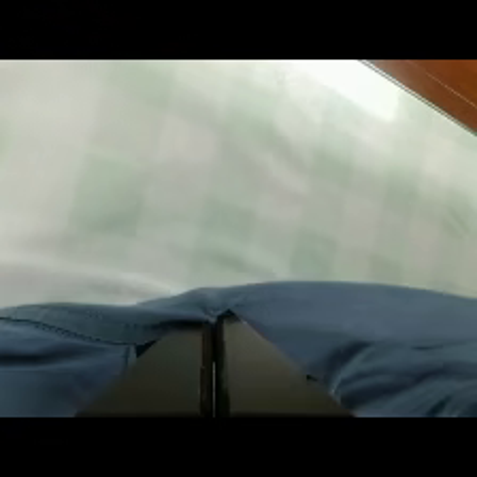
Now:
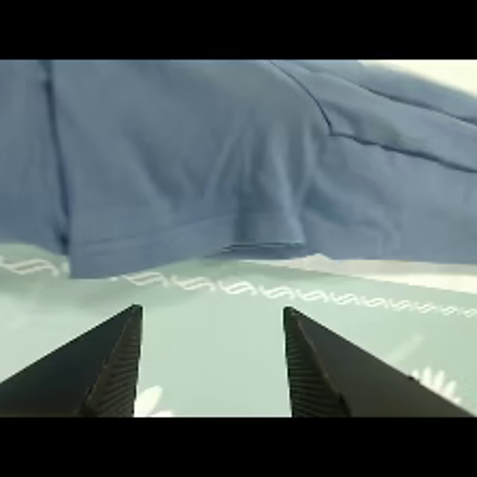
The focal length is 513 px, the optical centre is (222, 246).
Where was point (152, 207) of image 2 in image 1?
out of view
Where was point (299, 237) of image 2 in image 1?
out of view
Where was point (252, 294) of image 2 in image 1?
out of view
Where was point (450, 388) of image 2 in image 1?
out of view
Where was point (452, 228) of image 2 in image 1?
out of view
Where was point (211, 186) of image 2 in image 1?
out of view
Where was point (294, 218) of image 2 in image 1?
out of view
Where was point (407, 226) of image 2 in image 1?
out of view
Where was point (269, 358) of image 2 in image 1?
out of view
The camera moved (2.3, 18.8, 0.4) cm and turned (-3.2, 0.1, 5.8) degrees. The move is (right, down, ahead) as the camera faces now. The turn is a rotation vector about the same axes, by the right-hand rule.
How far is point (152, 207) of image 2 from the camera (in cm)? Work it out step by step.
Match in image 1: out of view, so can't triangulate
Depth ≈ 31.0 cm
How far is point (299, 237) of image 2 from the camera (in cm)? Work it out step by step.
Match in image 1: out of view, so can't triangulate
Depth ≈ 37.4 cm
